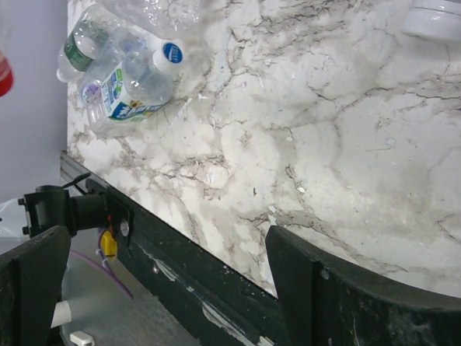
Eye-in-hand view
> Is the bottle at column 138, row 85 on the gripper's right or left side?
Left, judging by the image.
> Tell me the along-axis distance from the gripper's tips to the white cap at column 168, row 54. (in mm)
Approx. 266 mm.
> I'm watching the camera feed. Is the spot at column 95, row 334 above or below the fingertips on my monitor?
The spot at column 95, row 334 appears below the fingertips in the picture.
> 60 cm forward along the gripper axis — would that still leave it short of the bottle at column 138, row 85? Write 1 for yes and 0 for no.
0
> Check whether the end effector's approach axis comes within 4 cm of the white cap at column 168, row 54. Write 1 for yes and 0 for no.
0
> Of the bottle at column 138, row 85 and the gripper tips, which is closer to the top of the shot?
The bottle at column 138, row 85 is nearer the top of the shot than the gripper tips.
